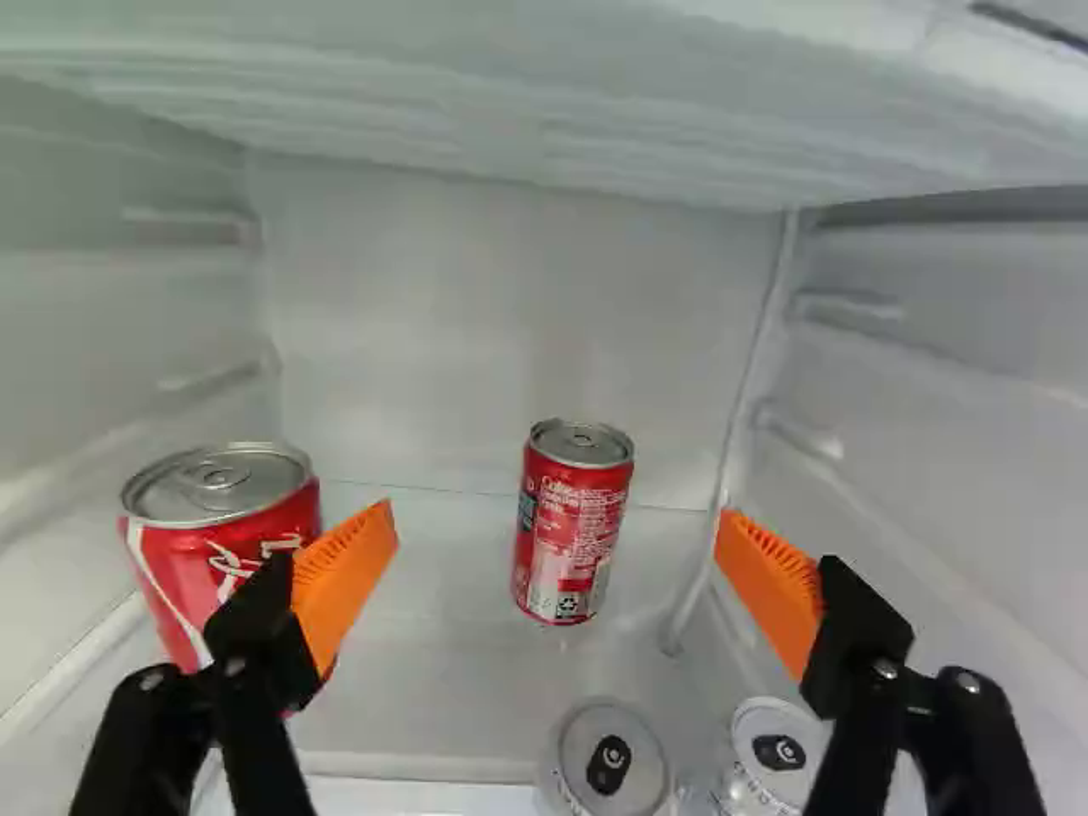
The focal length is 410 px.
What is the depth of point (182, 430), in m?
0.23
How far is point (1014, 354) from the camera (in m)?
0.16
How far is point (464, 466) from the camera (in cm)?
33.7
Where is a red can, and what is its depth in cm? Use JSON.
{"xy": [573, 536], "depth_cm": 19.8}
